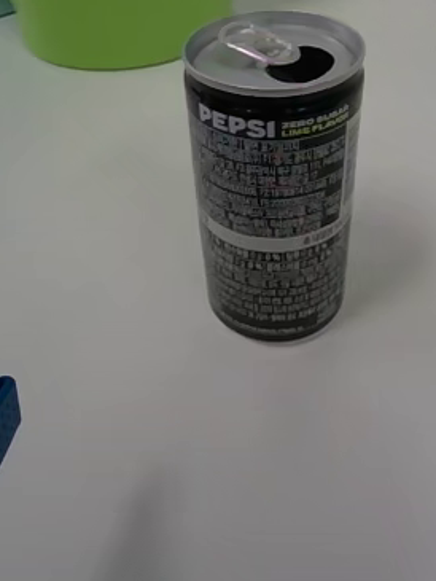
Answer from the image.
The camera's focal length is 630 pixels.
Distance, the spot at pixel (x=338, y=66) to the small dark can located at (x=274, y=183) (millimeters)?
37 millimeters

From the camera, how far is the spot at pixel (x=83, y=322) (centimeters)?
24.0 centimeters

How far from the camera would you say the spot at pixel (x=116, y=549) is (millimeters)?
182 millimeters

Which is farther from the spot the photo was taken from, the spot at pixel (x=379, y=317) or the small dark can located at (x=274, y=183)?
The spot at pixel (x=379, y=317)

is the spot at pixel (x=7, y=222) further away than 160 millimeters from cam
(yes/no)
Yes

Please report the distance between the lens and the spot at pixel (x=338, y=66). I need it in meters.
0.165 meters

